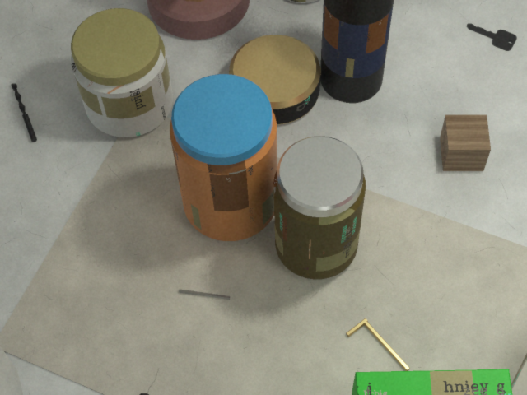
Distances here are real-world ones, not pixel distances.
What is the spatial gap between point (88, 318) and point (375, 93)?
339mm

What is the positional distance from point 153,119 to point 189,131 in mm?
159

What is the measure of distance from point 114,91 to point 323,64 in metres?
0.20

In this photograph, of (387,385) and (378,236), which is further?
(378,236)

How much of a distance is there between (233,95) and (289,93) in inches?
5.48

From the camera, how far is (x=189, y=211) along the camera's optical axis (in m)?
0.85

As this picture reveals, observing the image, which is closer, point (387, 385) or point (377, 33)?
point (387, 385)

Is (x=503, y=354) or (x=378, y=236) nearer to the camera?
(x=503, y=354)

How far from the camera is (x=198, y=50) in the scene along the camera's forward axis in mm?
973

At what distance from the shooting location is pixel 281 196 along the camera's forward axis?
0.77 metres

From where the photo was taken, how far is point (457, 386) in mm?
617

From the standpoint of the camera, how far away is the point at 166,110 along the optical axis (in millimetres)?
920

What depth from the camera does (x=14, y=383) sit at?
0.78m

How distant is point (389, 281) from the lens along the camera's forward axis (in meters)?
0.85

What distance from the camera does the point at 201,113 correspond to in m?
0.77

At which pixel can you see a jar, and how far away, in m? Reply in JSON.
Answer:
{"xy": [225, 155], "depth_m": 0.747}

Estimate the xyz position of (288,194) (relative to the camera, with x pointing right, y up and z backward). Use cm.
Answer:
(1.9, 0.2, -74.7)

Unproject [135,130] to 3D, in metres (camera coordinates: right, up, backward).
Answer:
(-0.117, 0.061, -0.909)
